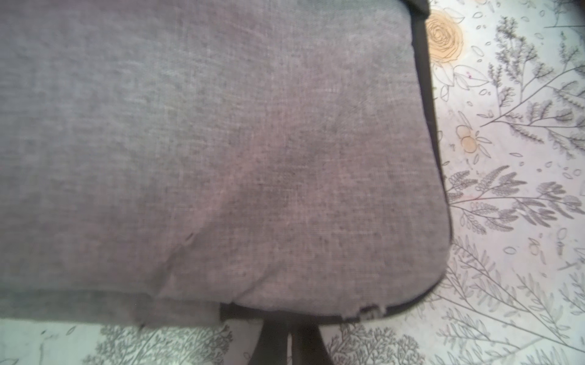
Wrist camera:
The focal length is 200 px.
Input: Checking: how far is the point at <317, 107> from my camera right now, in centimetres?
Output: The depth is 8.3 centimetres.
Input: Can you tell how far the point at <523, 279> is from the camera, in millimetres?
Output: Looks like 116 millimetres.
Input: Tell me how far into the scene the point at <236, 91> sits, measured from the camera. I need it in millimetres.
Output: I'd say 76 millimetres.
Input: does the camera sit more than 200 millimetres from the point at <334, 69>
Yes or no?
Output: no
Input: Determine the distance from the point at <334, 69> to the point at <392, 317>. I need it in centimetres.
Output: roughly 11.5 centimetres
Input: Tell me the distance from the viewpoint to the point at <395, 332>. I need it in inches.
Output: That's 4.0 inches.
